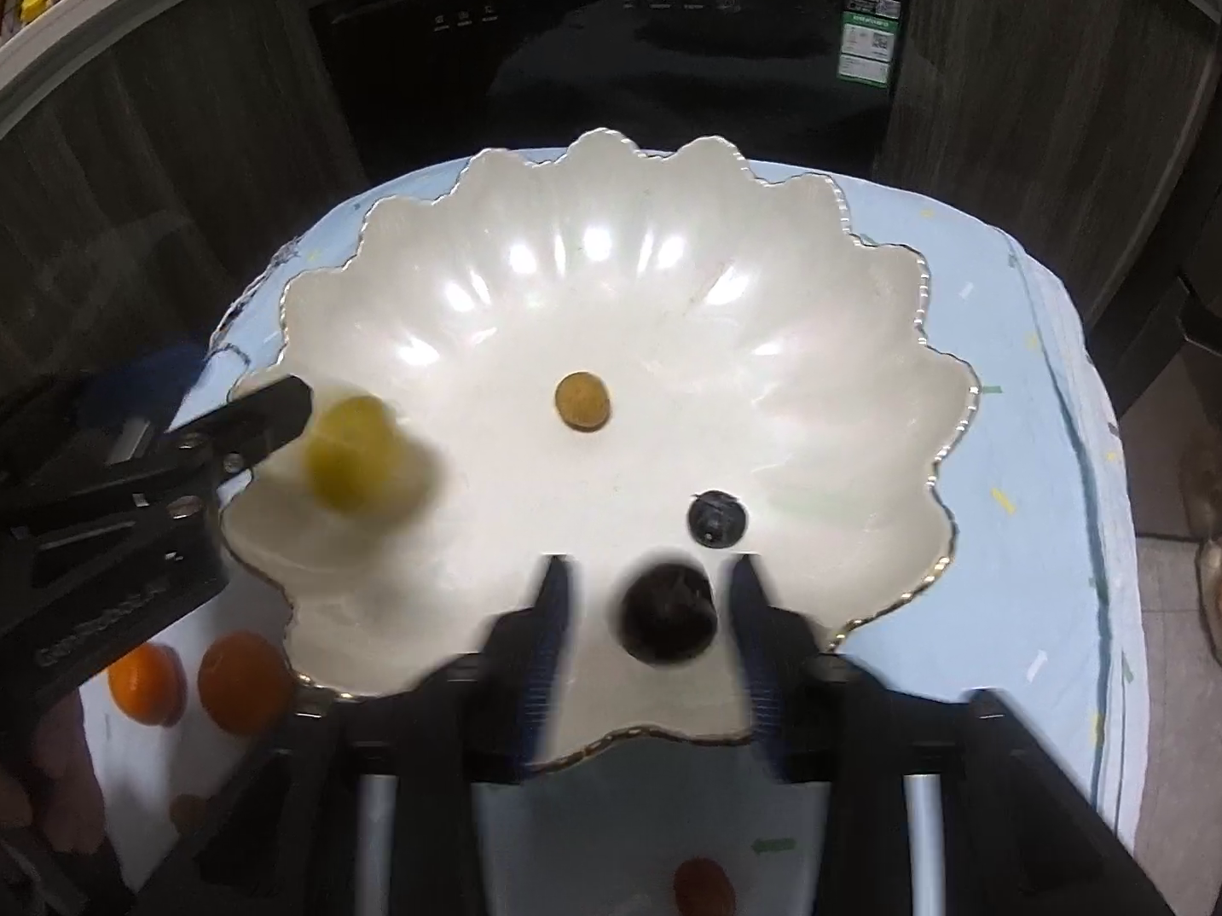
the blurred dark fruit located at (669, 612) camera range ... 10.7 cm
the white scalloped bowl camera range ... 26.2 cm
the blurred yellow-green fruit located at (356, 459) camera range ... 14.4 cm
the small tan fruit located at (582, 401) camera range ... 20.9 cm
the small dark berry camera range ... 18.3 cm
